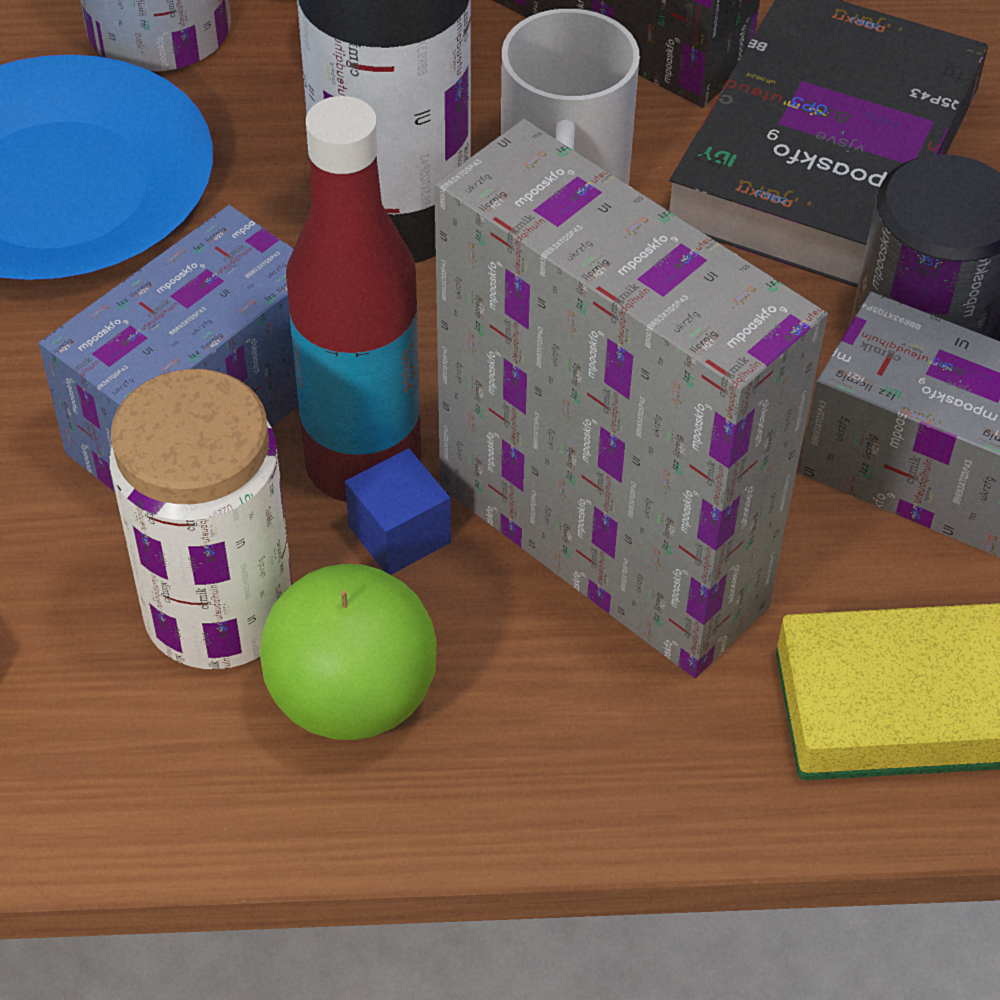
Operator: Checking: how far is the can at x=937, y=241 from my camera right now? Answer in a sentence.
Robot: Along the camera's viewing axis, the can at x=937, y=241 is 102.4 cm out.
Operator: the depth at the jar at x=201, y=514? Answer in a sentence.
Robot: The estimated depth of the jar at x=201, y=514 from the camera is 90.0 cm.
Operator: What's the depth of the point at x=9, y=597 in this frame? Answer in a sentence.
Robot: The point at x=9, y=597 lies at roughly 102.4 cm from the camera.
